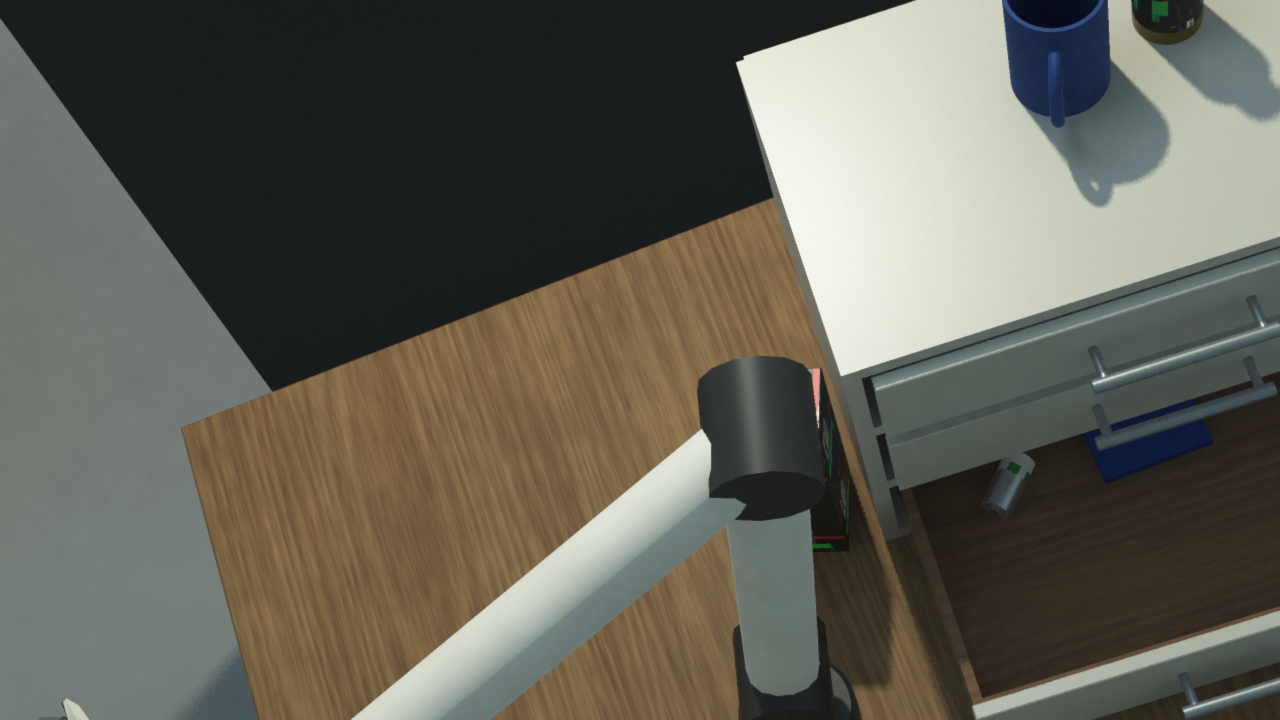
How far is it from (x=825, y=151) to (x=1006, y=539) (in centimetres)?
36.7

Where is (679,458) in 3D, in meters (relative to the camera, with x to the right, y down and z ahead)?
(0.024, 0.060, 1.509)

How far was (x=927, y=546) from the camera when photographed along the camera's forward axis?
194.4 centimetres

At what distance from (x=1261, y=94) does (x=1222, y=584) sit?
1.295ft

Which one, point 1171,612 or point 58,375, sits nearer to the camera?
point 1171,612

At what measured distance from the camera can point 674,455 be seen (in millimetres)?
1516

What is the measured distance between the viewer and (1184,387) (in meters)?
1.902

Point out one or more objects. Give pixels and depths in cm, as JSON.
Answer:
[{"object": "mug", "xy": [1058, 56], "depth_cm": 174.3}]

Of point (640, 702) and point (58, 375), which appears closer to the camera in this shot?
point (640, 702)

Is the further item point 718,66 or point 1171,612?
point 718,66

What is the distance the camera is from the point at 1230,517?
1.976 metres

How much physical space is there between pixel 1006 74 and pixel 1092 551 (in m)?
0.396

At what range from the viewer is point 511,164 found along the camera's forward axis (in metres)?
2.611

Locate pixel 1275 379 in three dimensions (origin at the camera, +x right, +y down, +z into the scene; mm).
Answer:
(514, 16, 2021)

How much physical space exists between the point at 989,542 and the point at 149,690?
4.776ft

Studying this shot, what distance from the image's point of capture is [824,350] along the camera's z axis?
79.62 inches

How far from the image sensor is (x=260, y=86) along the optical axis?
93.39 inches

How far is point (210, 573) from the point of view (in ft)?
10.434
